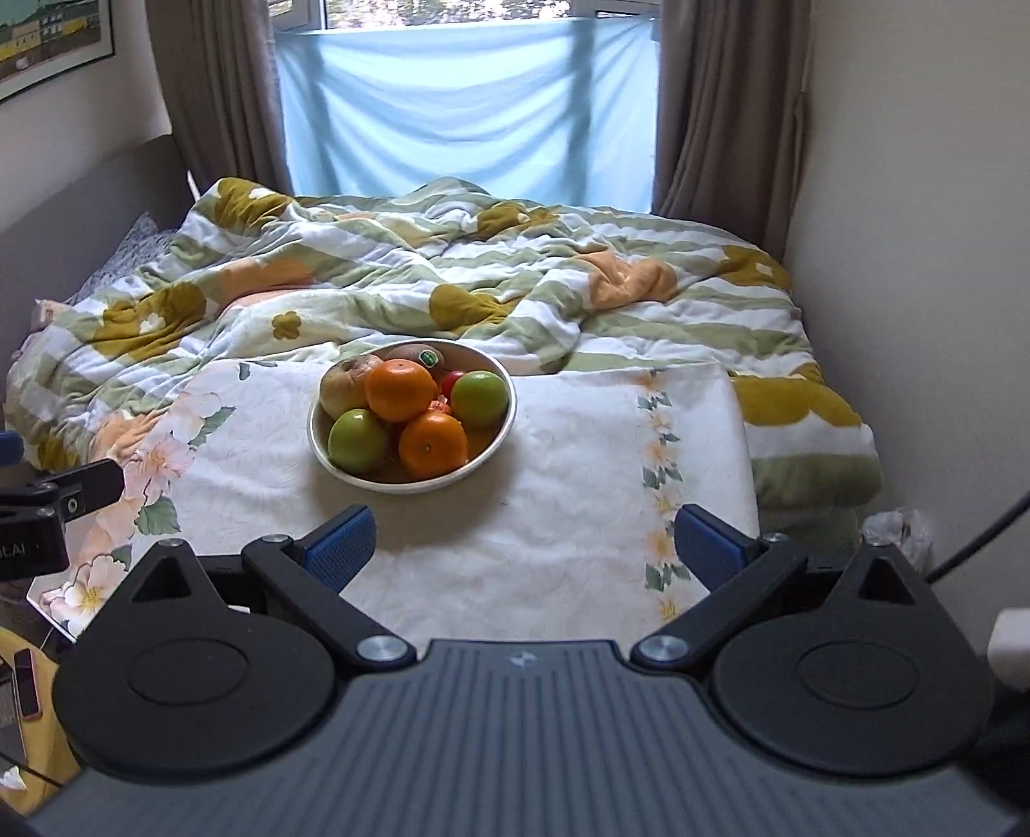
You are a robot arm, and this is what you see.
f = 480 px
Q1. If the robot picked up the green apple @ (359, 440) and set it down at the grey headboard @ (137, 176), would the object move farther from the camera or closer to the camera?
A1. farther

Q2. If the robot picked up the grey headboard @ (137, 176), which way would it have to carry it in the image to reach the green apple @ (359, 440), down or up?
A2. down

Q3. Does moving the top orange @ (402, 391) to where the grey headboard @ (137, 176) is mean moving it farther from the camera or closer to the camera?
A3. farther

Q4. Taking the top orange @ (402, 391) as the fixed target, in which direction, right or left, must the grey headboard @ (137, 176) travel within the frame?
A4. right

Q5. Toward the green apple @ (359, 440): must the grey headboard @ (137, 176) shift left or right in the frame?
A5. right

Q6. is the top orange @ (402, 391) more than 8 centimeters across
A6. no

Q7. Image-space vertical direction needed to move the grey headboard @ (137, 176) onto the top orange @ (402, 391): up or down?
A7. down

